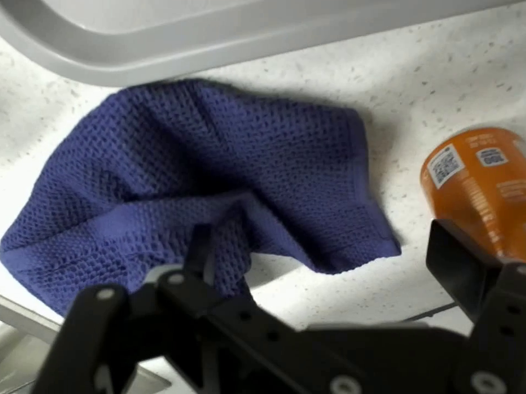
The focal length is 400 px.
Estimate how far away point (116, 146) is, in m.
0.20
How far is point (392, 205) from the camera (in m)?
0.26
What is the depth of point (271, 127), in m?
0.20
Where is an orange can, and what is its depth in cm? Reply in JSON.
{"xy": [511, 202], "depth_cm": 16.9}
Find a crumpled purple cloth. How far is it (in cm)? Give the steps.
Position in the image: (198, 175)
Endpoints: (21, 211), (367, 166)
Span in pixels = sqrt((367 - 21)^2 + (211 - 166)^2) = 349 px
Real span: about 20.5 cm
Distance from the camera = focal length * real span / span in pixels = 400 * 20.5 / 349 = 23.5 cm
